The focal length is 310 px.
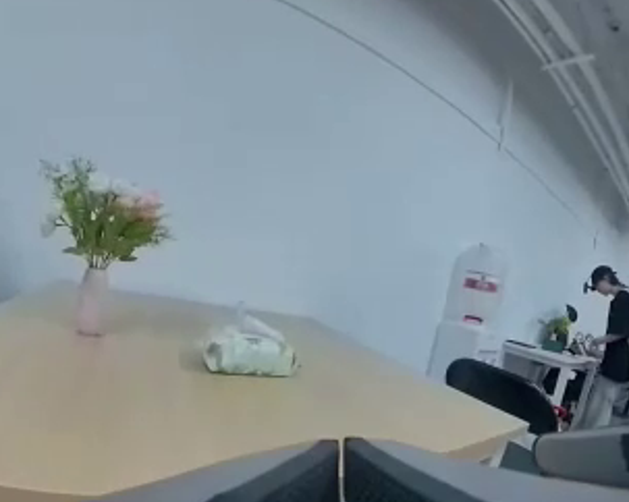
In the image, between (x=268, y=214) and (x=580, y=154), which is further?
(x=580, y=154)

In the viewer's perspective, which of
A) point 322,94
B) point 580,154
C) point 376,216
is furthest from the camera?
point 580,154

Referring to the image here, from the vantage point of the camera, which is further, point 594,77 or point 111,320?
point 594,77

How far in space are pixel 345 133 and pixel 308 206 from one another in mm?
398

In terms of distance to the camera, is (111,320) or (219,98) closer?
(111,320)

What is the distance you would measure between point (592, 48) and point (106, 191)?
10.020 feet

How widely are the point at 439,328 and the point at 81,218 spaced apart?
173.9 cm

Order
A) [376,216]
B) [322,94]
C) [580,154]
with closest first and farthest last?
[322,94] → [376,216] → [580,154]

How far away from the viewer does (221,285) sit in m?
1.177

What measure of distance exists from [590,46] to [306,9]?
6.987 ft

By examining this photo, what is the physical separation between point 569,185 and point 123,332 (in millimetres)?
3602

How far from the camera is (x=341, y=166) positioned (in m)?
1.410

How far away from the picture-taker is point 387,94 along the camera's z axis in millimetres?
1526

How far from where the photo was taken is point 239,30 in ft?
3.909

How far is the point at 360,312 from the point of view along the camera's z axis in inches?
57.66

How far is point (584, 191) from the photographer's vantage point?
2745mm

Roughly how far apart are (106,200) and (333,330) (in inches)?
33.37

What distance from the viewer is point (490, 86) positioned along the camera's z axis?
193.9 centimetres

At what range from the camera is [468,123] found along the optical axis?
181.0 cm

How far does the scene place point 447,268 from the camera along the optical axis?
1.737m

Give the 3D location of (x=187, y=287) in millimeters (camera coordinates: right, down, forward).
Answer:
(-469, 127, 1121)

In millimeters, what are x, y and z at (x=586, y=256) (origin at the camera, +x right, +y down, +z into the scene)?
(3043, -29, 2802)

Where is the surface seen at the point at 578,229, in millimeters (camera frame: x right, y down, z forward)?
(2733, -309, 2652)
